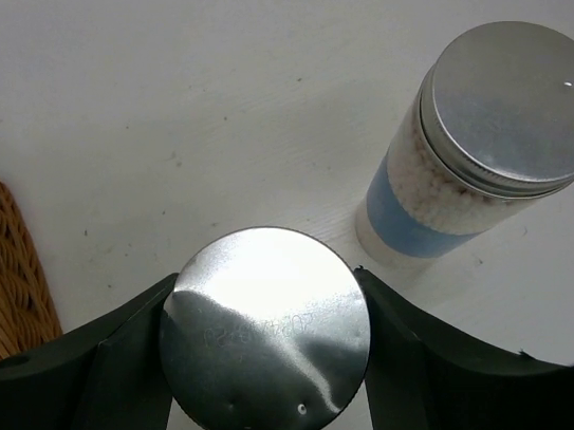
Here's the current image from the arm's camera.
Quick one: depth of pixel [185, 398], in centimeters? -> 10.1 cm
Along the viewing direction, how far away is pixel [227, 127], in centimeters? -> 29.4 cm
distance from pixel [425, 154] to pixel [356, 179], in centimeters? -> 13.8 cm
